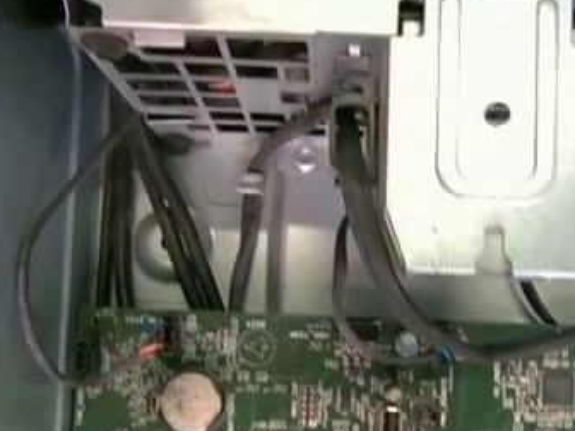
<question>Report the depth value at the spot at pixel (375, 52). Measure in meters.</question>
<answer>Roughly 0.165 meters from the viewpoint.</answer>
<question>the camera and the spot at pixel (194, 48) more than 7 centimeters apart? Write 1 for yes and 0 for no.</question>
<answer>1</answer>
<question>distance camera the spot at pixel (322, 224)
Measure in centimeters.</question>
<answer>Maybe 24.4 centimeters.</answer>
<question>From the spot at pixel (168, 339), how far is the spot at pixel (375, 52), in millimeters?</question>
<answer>They're about 109 millimeters apart.</answer>
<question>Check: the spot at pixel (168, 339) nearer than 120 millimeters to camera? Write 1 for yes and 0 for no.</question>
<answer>0</answer>
